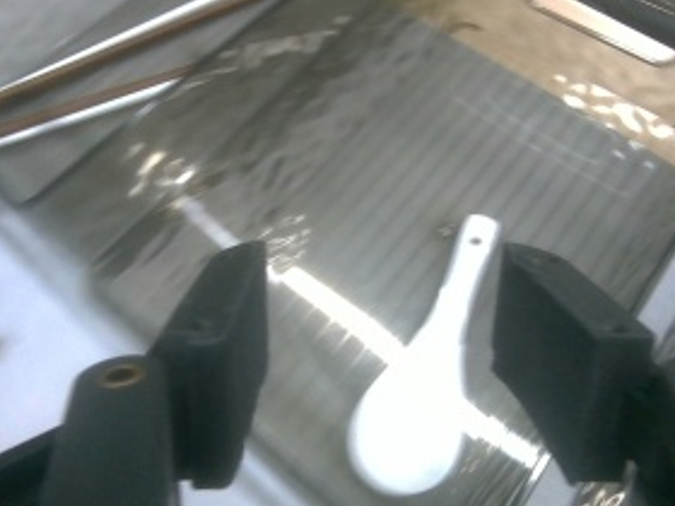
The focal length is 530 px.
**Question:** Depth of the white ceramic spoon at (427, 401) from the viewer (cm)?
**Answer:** 21.4 centimeters

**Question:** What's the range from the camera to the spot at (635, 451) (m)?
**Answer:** 0.070 meters

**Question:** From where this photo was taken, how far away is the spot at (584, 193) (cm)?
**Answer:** 26.7 centimeters

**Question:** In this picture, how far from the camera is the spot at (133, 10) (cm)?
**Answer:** 33.3 centimeters

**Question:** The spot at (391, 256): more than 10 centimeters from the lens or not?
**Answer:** yes

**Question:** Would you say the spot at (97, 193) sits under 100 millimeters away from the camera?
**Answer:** no

